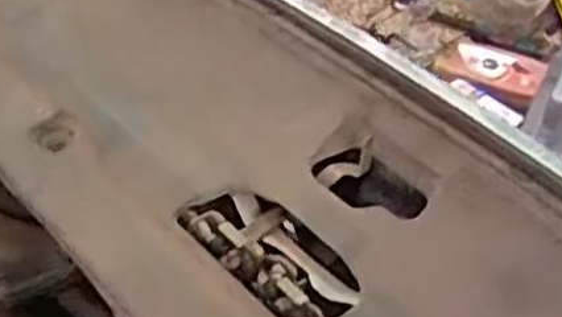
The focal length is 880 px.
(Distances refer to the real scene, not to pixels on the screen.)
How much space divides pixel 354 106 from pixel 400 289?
0.136 meters

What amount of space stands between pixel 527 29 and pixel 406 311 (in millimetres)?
1499

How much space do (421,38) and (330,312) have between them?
58.40 inches

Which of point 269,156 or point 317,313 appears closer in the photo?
point 317,313

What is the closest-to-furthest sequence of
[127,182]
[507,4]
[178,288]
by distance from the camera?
[178,288] < [127,182] < [507,4]

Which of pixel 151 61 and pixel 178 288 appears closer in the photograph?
pixel 178 288

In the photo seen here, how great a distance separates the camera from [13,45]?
68.7cm

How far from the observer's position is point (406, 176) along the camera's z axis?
1.971ft

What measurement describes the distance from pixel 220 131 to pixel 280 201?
0.067 metres

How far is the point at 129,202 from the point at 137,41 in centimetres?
16.2

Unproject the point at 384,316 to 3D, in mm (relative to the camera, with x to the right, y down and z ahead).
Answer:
(61, 94, 540)

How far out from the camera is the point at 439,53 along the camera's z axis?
1.905 meters

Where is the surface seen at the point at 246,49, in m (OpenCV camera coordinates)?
(-0.027, -0.083, 0.665)

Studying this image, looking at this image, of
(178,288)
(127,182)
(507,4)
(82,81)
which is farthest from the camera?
(507,4)

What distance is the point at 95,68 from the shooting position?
0.667m

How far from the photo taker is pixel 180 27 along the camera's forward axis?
0.690 meters

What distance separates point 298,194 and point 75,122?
0.168m

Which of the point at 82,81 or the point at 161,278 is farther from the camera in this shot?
the point at 82,81

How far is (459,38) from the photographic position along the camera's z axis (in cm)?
192.3

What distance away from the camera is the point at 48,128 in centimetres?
61.6

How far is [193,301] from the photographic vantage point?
1.730 feet

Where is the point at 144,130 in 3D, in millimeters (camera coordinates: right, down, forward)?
(-98, -20, 627)

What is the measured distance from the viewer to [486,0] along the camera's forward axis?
6.543 feet
